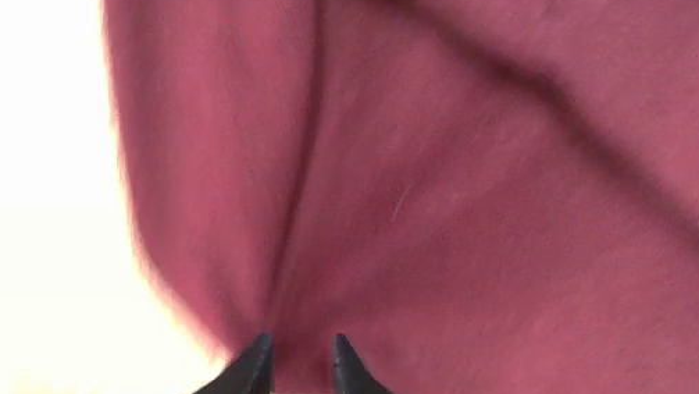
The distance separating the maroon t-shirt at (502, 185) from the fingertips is 7.3 cm.
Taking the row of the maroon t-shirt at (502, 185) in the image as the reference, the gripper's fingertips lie below it.
